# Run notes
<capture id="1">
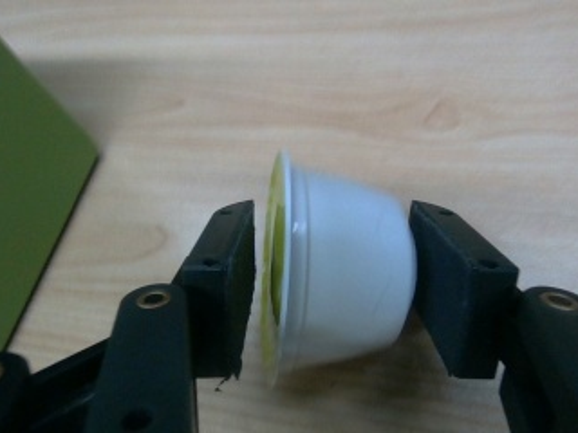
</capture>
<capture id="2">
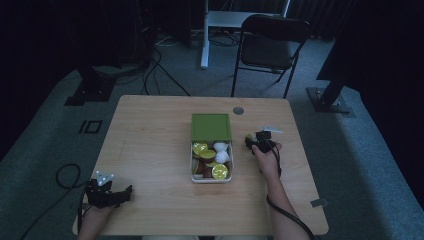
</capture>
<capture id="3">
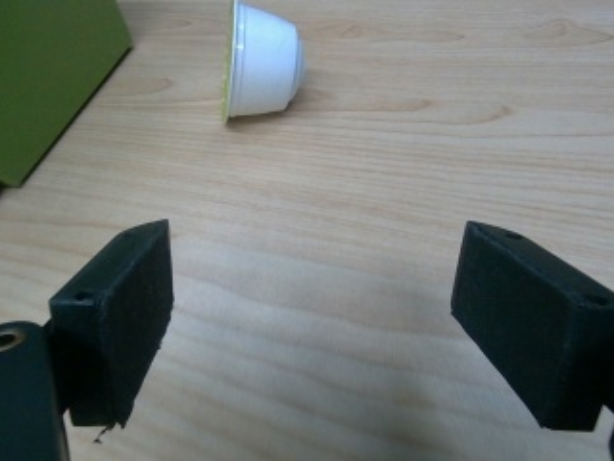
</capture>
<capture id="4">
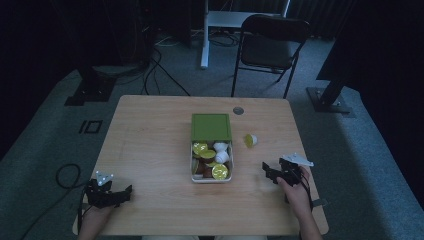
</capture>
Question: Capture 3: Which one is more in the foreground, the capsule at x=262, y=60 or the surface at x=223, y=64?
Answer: the capsule at x=262, y=60

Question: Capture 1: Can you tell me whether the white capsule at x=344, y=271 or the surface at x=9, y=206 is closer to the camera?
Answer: the white capsule at x=344, y=271

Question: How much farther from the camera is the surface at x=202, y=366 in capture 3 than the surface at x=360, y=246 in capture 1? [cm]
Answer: 5.0 cm

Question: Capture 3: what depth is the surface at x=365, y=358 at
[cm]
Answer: approximately 12.8 cm

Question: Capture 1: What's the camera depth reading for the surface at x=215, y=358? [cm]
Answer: approximately 7.2 cm

